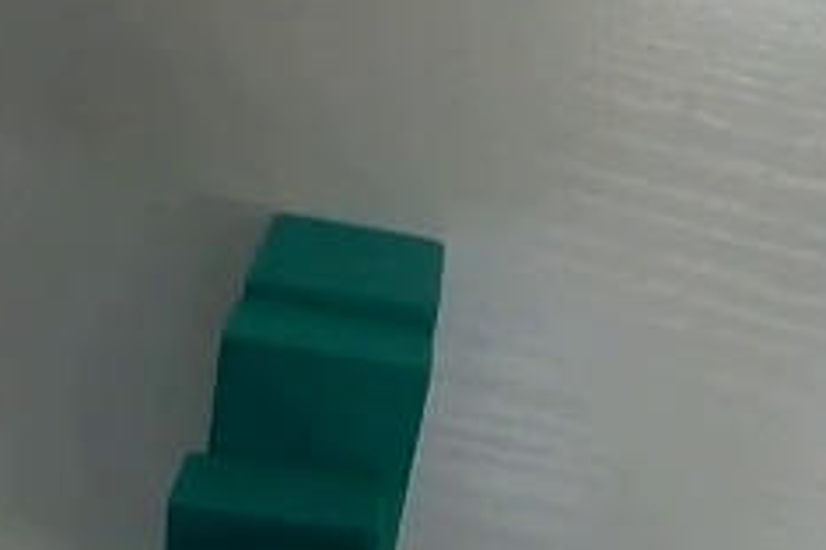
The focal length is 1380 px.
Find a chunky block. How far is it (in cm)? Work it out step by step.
Position in the image: (320, 387)
Endpoints: (217, 372), (420, 410)
Size in pixels = √((420 - 217)² + (410 - 372)²) = 207 px
True size ≈ 2.5 cm
Distance from the camera = focal length × true size / size in pixels = 1380 × 2.5 / 207 = 16.7 cm
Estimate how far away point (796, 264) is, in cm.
18.6
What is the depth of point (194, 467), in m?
0.17
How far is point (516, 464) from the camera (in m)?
0.21
